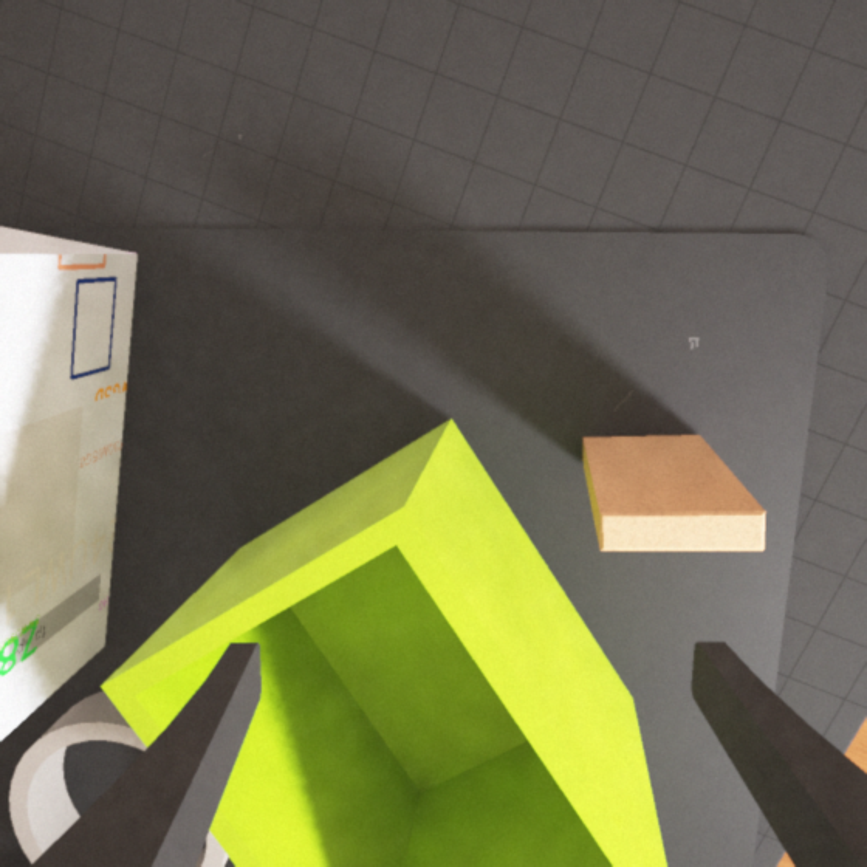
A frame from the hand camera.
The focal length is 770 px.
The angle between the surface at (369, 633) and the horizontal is 0°.
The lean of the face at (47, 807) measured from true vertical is 0°.
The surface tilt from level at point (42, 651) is 90°.
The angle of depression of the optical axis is 75°.
